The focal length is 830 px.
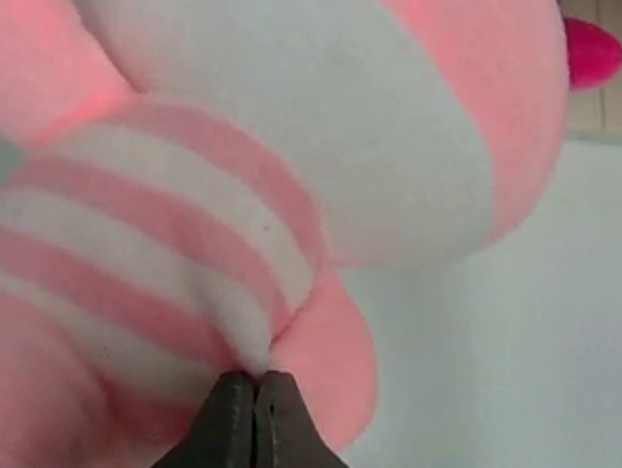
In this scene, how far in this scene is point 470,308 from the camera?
1.631ft

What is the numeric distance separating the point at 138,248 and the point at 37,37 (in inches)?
1.69

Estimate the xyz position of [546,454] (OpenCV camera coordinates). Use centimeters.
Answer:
(14.3, 13.4, 50.5)

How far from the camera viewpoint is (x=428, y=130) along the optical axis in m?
0.160

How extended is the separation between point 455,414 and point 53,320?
383mm

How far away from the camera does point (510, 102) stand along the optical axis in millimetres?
165

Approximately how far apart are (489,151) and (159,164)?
0.210ft

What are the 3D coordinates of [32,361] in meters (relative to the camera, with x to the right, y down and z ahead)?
(-0.045, 0.021, 0.130)

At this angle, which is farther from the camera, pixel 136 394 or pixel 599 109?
pixel 599 109

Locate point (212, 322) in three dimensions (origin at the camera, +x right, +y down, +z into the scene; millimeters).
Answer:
(-17, 15, 141)

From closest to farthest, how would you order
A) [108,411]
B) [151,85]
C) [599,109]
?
[108,411]
[151,85]
[599,109]

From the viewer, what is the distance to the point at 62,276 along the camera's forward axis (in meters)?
0.138

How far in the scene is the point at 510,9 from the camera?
0.167 metres

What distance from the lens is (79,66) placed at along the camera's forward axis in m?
0.152

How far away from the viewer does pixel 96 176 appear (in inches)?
5.73

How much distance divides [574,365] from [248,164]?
0.417 m

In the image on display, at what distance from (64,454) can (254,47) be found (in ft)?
0.262

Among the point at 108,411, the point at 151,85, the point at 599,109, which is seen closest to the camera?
the point at 108,411

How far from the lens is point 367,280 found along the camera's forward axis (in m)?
0.475

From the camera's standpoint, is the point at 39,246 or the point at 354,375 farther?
the point at 354,375

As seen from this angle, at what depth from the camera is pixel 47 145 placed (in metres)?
0.152
